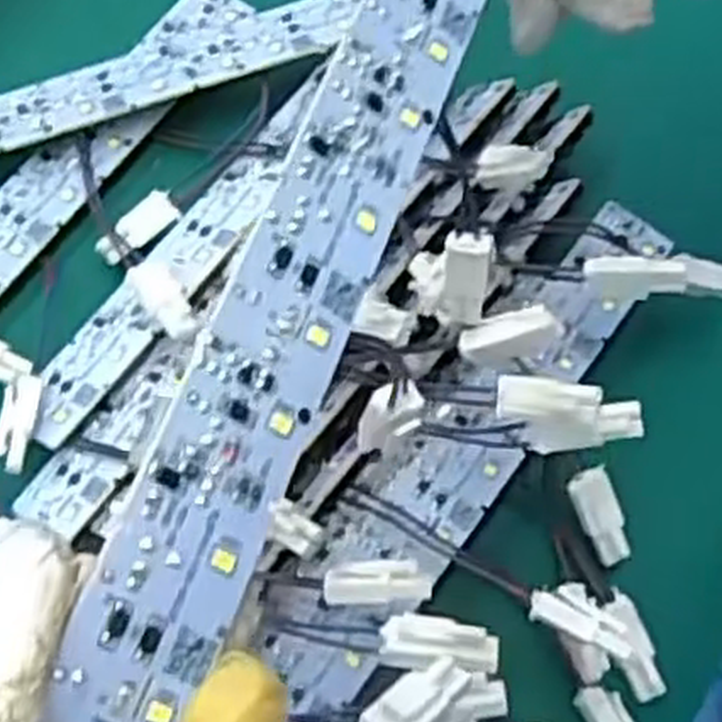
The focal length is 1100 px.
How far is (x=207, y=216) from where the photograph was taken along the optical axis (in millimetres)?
344

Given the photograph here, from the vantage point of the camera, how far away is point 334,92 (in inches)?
7.71

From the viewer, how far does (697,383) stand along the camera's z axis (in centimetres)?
36.2

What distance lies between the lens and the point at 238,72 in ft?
1.15

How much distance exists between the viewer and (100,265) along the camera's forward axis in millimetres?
338

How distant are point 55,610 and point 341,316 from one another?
0.07 metres

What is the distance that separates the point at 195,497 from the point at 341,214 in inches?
2.23

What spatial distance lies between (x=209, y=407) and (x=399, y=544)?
0.458ft

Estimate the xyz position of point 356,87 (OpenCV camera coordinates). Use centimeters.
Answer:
(-0.1, -5.0, 19.8)

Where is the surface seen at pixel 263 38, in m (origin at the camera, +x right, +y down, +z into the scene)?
(-0.033, -0.107, 0.358)

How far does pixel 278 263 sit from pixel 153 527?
0.05 m

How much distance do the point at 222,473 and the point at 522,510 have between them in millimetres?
170

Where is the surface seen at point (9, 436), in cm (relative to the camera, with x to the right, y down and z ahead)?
(-9.7, 2.0, 29.9)

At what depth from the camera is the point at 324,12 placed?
1.189ft

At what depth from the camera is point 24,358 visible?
0.32 metres

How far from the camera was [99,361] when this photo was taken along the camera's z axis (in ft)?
1.04

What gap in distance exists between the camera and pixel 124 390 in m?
0.32
